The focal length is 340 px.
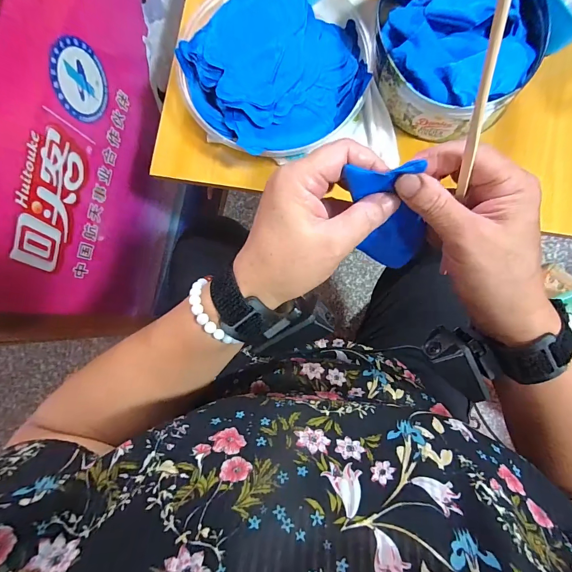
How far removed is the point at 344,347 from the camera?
16.30 inches

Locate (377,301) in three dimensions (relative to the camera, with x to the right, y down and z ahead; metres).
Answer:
(0.150, 0.027, 0.526)

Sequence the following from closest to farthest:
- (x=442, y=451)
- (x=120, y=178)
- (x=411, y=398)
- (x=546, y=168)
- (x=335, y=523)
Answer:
1. (x=335, y=523)
2. (x=442, y=451)
3. (x=411, y=398)
4. (x=546, y=168)
5. (x=120, y=178)

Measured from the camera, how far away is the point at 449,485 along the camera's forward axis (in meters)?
0.184

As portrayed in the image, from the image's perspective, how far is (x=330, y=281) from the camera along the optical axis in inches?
35.92

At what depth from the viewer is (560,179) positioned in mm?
395

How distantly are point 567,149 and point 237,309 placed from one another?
1.520ft

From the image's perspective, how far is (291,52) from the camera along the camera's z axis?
415 millimetres

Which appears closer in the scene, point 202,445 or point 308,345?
point 202,445

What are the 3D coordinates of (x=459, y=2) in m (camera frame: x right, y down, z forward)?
(0.188, -0.301, 0.353)

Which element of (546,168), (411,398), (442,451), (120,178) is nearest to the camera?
(442,451)

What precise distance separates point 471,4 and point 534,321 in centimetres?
35.4

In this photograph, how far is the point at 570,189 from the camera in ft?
1.283

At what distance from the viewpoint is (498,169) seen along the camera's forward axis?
0.633ft

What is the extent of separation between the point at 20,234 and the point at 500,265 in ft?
1.591

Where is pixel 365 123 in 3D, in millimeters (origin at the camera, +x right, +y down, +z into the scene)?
(108, -210, 437)

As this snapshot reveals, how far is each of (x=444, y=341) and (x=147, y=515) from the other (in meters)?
0.209

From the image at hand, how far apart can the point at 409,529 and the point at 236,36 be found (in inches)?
19.77

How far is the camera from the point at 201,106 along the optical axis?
0.440 m

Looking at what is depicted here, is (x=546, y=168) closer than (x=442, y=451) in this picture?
No

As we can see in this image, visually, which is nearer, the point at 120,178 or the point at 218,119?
the point at 218,119

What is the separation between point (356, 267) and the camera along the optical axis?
2.974 ft

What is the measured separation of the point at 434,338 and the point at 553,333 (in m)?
0.075
